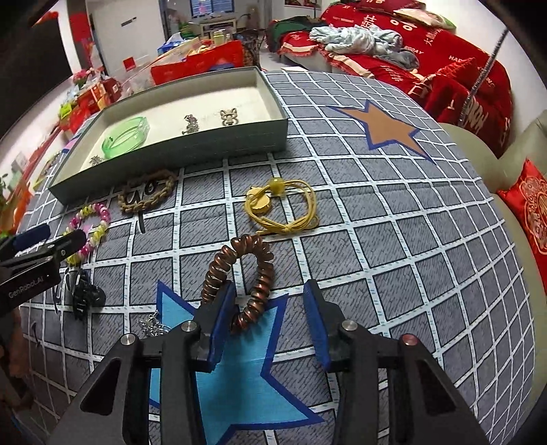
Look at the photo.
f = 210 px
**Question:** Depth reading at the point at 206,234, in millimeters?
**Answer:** approximately 150 millimetres

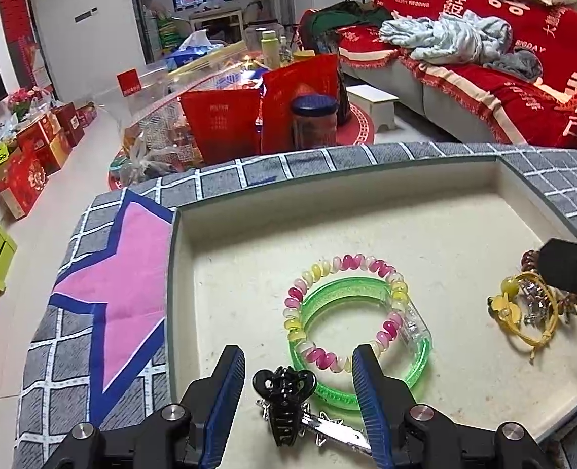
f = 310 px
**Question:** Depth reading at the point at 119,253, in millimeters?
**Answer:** approximately 240 millimetres

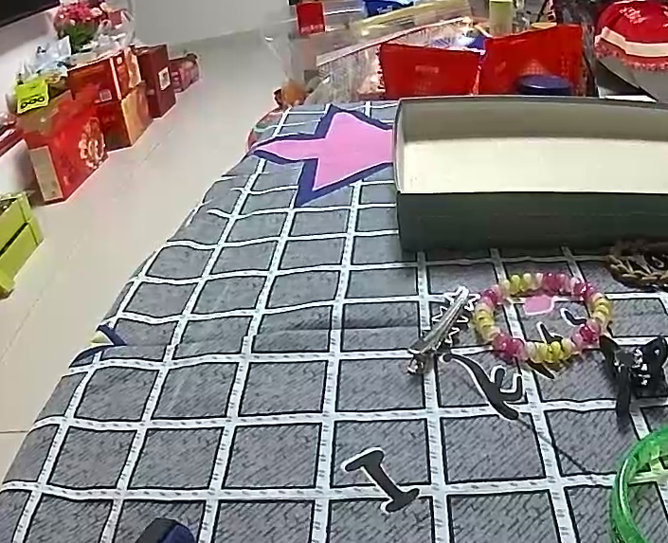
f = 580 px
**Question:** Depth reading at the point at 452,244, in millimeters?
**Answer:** approximately 337 millimetres

